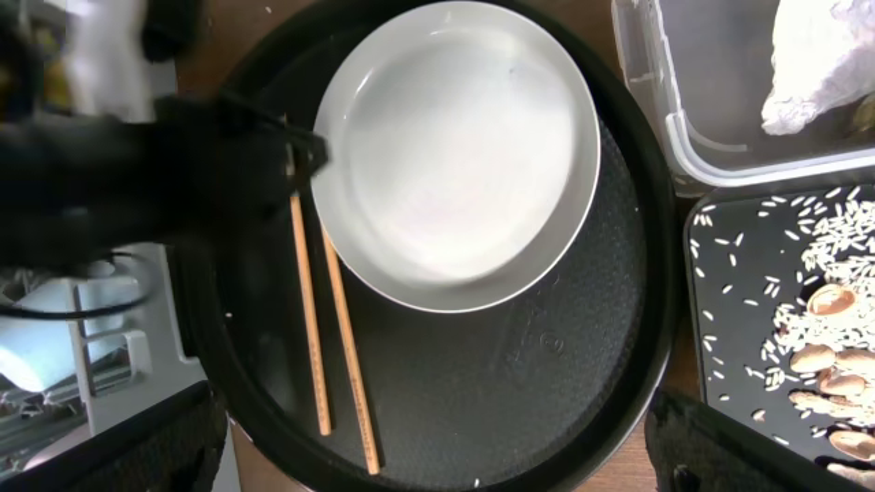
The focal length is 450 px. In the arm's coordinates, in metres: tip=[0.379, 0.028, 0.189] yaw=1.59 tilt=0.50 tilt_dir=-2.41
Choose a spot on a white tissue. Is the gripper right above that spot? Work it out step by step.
White tissue: at (825, 28)
Spot straight below the gripper: (541, 285)
Error right in the image ≈ 0.128 m
Error up in the image ≈ 0.129 m
Image right, in the arm's axes = (cos(yaw), sin(yaw)) = (cos(1.59), sin(1.59)) = (-0.019, 1.000)
Image up, in the arm's axes = (-sin(yaw), cos(yaw)) = (-1.000, -0.019)
Move = error right · image right + error up · image up = 0.128 · (-0.019, 1.000) + 0.129 · (-1.000, -0.019) = (-0.131, 0.126) m
Goal = tip + move = (0.379, 0.028) + (-0.131, 0.126) = (0.248, 0.154) m
Length of the move = √((-0.131)² + 0.126²) = 0.182 m
Lined up (within 0.02 m)? 0.182 ≥ 0.02, so no
